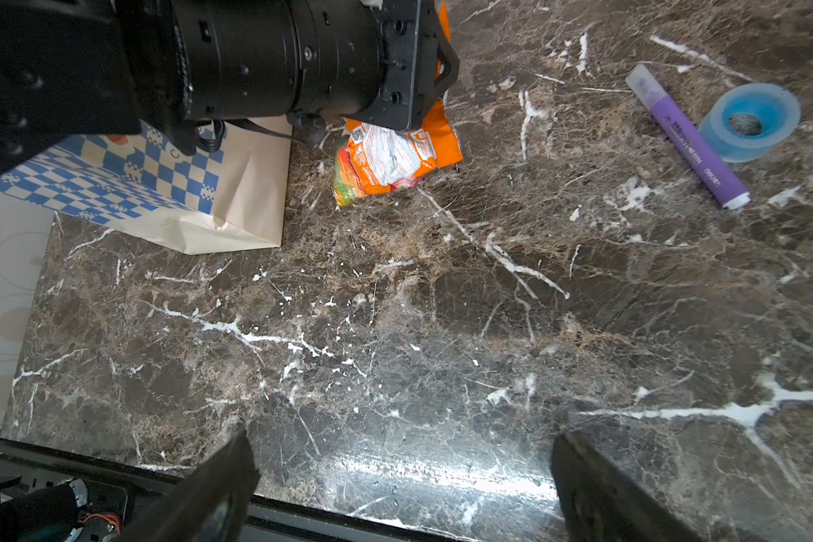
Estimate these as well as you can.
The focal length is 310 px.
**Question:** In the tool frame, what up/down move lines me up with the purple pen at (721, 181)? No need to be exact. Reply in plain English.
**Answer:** The up/down offset of the purple pen at (721, 181) from the tool axis, in gripper coordinates, is 0.04 meters up.

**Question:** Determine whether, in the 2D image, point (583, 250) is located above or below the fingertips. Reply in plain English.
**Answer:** In the 2D image, point (583, 250) is above the fingertips.

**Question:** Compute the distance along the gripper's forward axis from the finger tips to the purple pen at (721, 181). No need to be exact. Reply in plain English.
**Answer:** For the fingertips to be even with the purple pen at (721, 181), the arm must advance 0.17 meters.

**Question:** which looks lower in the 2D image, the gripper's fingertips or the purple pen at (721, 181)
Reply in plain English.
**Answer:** The gripper's fingertips are lower in the 2D image.

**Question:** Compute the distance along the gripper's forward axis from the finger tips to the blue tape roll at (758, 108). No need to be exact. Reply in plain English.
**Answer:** For the fingertips to be even with the blue tape roll at (758, 108), the arm must advance 0.20 meters.

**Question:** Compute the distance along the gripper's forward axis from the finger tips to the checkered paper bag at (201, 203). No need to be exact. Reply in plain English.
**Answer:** For the fingertips to be even with the checkered paper bag at (201, 203), the arm must advance 0.21 meters.

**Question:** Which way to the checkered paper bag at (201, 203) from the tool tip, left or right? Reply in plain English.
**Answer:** Relative to the gripper, the checkered paper bag at (201, 203) is on the left.

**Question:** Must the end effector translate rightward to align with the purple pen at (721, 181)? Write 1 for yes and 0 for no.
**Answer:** 1

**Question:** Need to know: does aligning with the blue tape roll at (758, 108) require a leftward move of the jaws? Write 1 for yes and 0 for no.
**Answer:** 0

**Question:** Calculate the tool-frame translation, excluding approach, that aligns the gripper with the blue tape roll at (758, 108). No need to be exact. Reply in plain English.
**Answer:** The in-plane displacement from the gripper axis to the blue tape roll at (758, 108) amounts to 0.26 meters right and 0.09 meters up.

